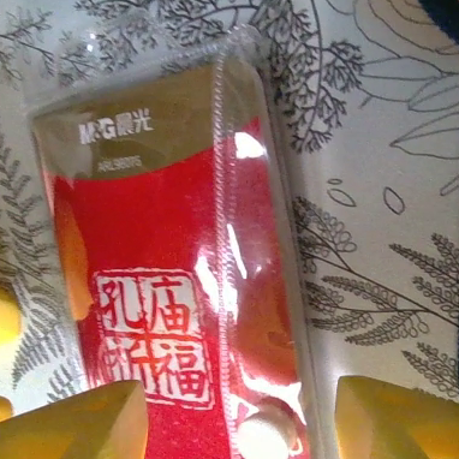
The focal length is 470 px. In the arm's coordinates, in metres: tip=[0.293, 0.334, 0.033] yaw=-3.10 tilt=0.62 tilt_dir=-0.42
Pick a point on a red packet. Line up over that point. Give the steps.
Red packet: at (154, 293)
Spot straight below the gripper: (271, 372)
Gap right in the image ≈ -0.031 m
Gap up in the image ≈ 0.014 m
Image right, in the arm's axes = (cos(yaw), sin(yaw)) = (cos(-3.10), sin(-3.10)) = (-0.999, -0.042)
Image up, in the arm's axes = (-sin(yaw), cos(yaw)) = (0.042, -0.999)
Move = gap right × image right + gap up × image up = -0.031 × (-0.999, -0.042) + 0.014 × (0.042, -0.999) = (0.032, -0.013) m
New position = tip + move = (0.293, 0.334) + (0.032, -0.013) = (0.325, 0.321) m
Distance to move = √(0.032² + (-0.013)²) = 0.035 m
Lined up to begin with (within 0.02 m)? 0.035 ≥ 0.02, so no
